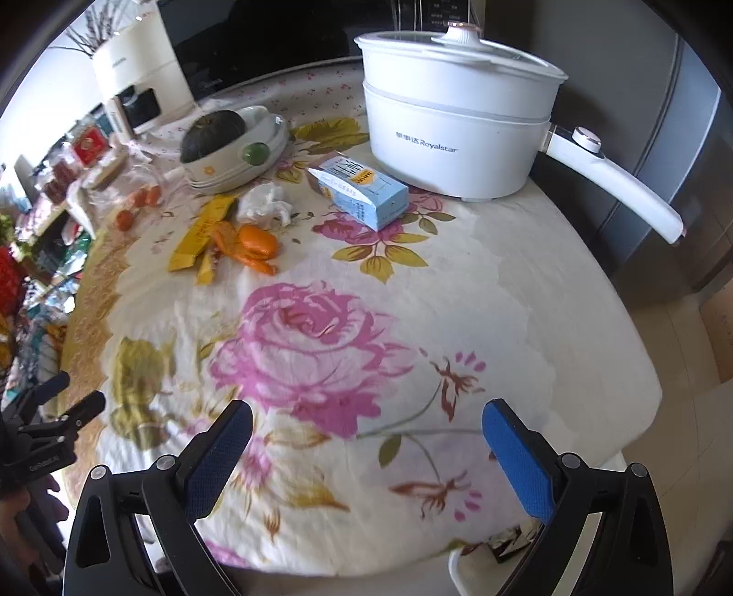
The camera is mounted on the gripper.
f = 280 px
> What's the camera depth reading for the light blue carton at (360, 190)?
Looks like 0.256m.
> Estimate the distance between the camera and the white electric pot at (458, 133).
It's 0.207m away.
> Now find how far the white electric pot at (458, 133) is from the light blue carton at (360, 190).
About 0.112m, straight-line.
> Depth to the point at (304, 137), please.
I'd estimate 0.382m.
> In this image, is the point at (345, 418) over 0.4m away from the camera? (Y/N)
N
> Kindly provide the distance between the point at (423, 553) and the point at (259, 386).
Roughly 0.182m.
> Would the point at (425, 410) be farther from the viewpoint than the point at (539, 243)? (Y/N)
N
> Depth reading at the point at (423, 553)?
0.147m.
